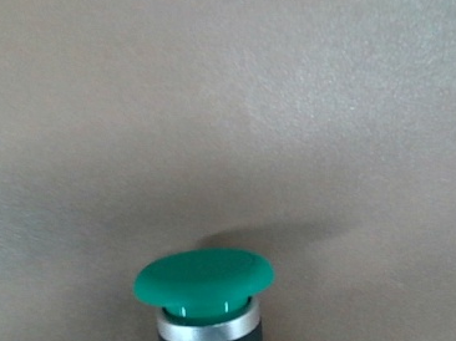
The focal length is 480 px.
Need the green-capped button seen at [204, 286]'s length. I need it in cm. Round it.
I'd say 4 cm.
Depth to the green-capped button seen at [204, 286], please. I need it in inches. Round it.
Looks like 5 in.
